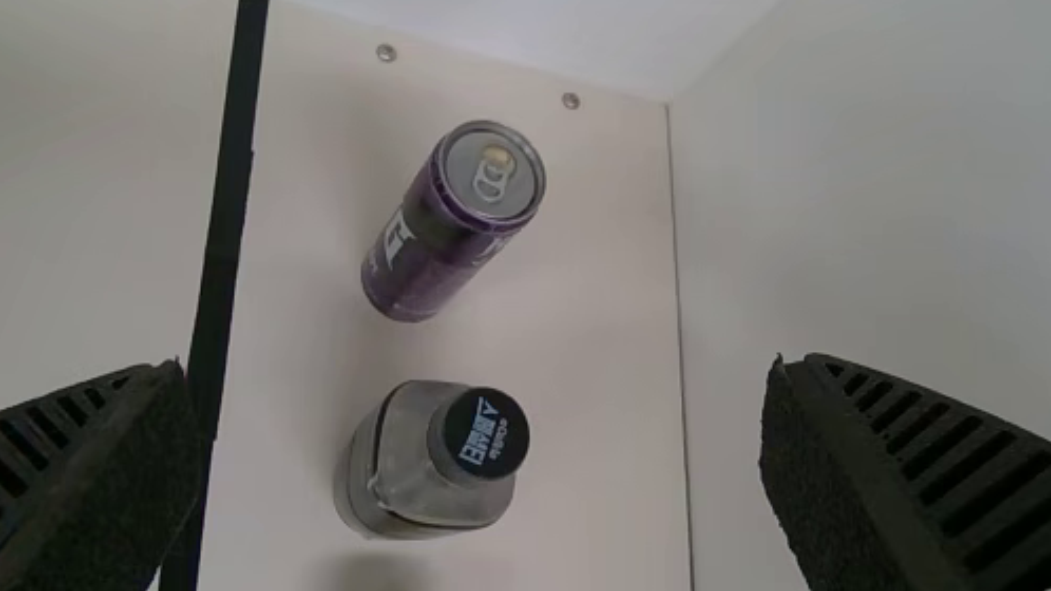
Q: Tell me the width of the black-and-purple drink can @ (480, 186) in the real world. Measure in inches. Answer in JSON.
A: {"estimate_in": 2.1}
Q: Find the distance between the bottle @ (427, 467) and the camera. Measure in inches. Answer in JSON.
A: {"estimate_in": 13.8}
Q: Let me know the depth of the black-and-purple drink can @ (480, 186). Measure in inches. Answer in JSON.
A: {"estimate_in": 15.3}
